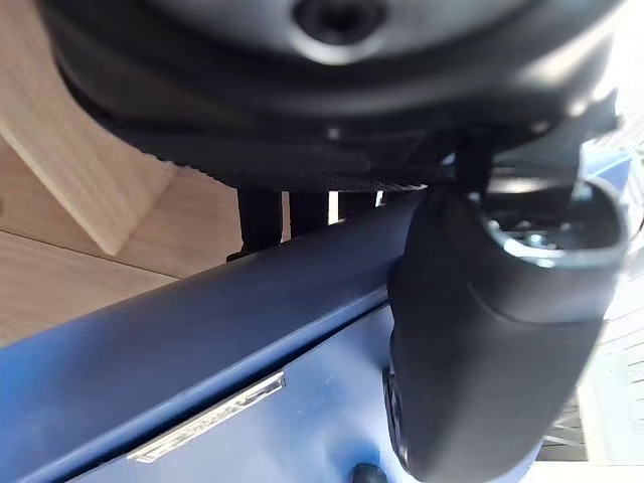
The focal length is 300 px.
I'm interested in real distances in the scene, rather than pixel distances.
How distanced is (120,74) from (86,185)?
58.8cm

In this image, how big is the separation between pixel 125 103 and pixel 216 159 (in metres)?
0.015

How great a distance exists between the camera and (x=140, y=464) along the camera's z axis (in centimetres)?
6.2

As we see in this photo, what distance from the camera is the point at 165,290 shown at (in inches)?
2.87

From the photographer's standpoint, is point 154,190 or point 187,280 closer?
point 187,280

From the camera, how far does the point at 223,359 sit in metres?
0.063

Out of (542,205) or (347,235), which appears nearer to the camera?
(542,205)

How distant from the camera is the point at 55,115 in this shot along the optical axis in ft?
1.333

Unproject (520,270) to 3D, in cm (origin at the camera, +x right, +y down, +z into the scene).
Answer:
(2.5, 0.2, 4.1)

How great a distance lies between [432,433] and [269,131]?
65mm

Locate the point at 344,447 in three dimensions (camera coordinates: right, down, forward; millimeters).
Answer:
(3, 58, 91)

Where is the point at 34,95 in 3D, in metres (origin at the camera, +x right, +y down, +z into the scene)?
(-0.381, -0.205, 0.371)

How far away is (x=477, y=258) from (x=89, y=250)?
718mm

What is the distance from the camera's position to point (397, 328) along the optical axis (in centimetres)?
6.5

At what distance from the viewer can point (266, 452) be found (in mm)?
77

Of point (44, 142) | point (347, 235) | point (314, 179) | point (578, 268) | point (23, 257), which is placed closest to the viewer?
point (578, 268)

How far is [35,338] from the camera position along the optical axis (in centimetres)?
6.4

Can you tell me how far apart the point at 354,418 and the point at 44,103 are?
0.551 meters

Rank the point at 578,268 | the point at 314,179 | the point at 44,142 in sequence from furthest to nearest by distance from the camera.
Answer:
the point at 44,142
the point at 314,179
the point at 578,268

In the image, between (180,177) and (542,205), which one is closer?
(542,205)

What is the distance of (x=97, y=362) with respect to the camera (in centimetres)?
6.2

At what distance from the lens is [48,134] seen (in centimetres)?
40.6
